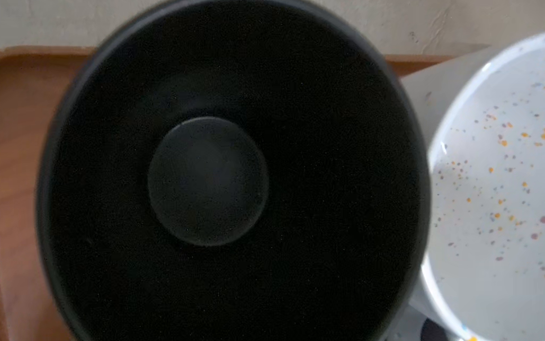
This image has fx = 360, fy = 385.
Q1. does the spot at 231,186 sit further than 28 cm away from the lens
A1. No.

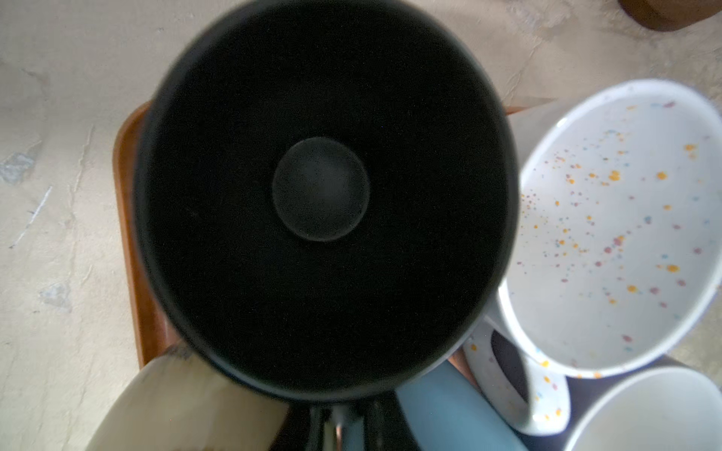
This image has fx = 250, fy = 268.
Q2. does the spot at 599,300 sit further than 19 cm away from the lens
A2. No.

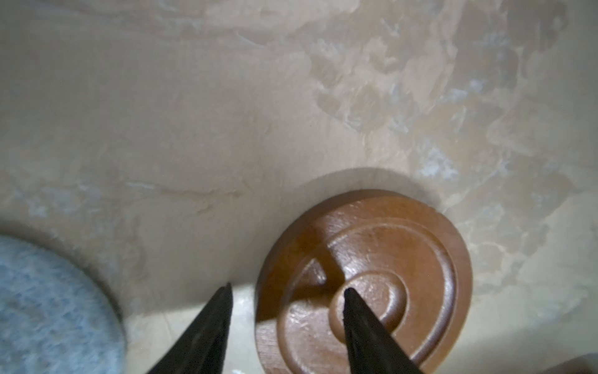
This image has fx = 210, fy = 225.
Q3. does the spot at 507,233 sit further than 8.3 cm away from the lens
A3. Yes.

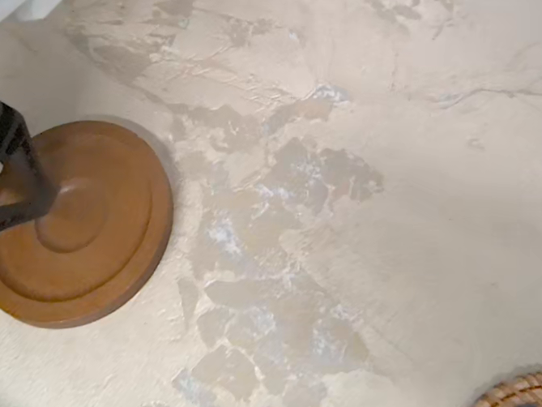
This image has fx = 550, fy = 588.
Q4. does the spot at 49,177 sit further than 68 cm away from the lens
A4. No.

